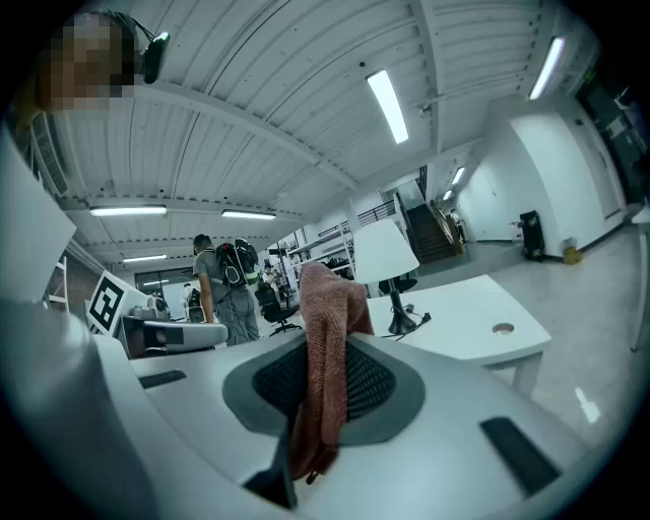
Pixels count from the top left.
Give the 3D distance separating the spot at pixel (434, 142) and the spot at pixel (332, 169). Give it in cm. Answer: 212.2 cm
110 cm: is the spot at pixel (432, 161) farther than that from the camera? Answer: Yes.
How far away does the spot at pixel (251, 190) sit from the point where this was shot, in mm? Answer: 2658 mm or so.
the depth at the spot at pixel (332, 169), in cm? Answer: That's 257.7 cm.
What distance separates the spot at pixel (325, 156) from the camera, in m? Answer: 2.265 m from the camera.
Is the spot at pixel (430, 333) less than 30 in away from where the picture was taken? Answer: Yes.
